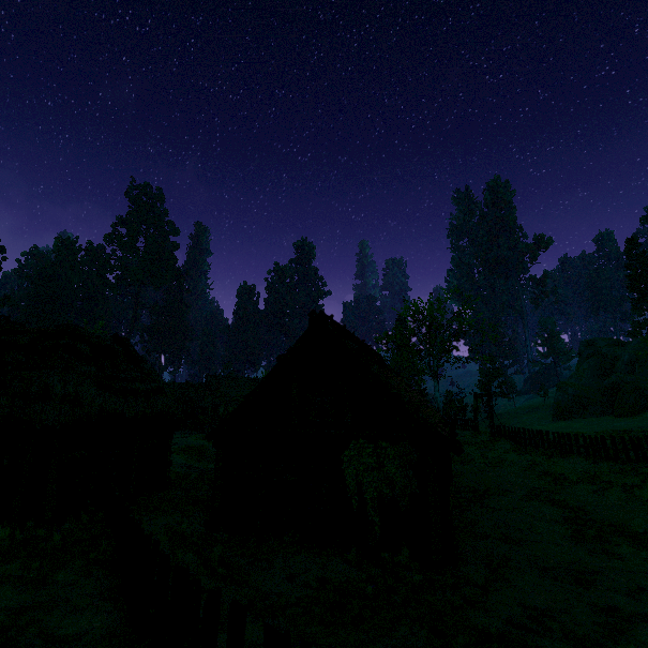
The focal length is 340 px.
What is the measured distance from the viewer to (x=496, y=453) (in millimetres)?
25341

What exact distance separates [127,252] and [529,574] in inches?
3432

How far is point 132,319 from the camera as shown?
7812 cm

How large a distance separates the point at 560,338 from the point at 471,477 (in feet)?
238

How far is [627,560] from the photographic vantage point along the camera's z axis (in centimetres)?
1064

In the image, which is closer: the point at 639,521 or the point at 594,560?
the point at 594,560

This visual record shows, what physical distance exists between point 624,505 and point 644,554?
410 centimetres

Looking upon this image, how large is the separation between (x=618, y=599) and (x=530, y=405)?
209ft

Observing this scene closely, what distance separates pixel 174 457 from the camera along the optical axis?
23796mm

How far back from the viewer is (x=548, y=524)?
1381 cm

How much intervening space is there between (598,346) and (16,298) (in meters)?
116

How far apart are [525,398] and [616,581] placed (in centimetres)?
7936

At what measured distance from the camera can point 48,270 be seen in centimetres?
7341

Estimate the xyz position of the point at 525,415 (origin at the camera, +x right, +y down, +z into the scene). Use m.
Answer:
(33.15, 15.00, 57.37)

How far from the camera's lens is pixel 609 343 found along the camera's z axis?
56240mm

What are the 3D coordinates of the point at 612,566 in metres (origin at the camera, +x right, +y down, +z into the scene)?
(8.44, 7.10, 10.28)

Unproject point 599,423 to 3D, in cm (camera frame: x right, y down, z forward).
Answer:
(3036, 1099, 3860)

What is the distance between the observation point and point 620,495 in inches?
602

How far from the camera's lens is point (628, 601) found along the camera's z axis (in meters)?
8.44
